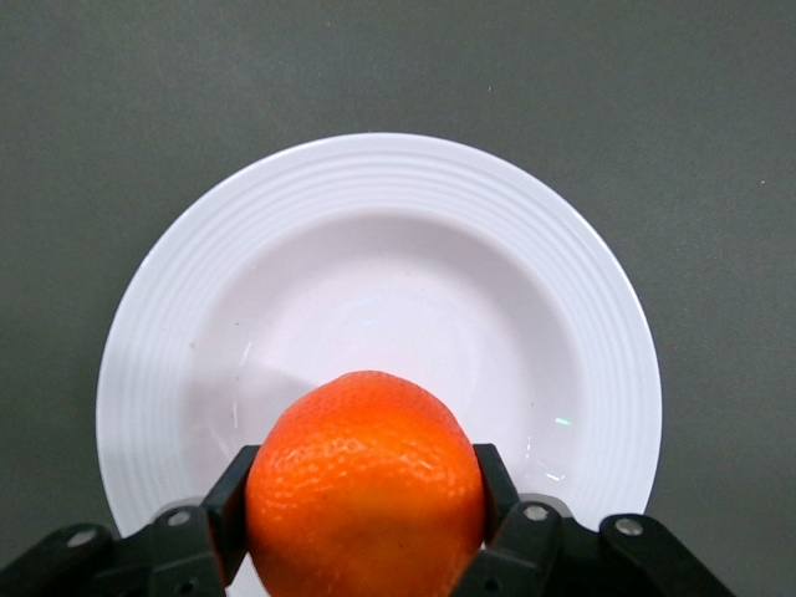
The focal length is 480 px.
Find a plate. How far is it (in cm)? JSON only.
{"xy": [407, 255], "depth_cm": 20.4}
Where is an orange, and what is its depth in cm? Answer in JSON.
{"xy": [366, 494], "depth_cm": 11.4}
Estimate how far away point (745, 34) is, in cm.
22.8
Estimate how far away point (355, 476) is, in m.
0.12
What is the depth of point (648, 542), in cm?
9.9
